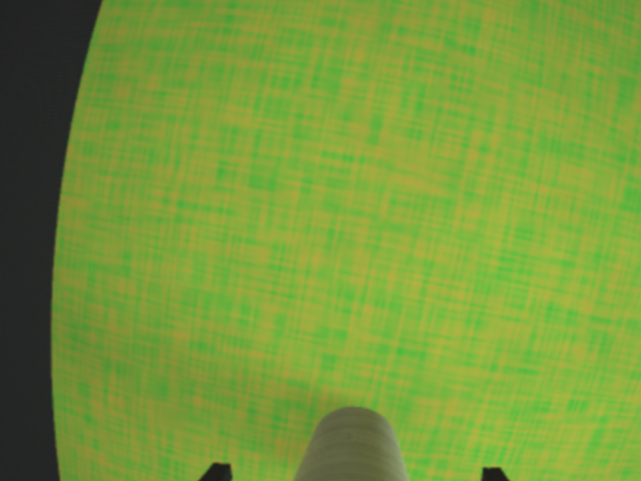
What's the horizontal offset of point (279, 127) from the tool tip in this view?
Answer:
Approximately 4.1 cm left.
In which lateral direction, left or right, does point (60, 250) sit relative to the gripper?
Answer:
It's left for point (60, 250).
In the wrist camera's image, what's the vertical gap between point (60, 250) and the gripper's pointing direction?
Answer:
That's 5.1 cm up, gripper frame.
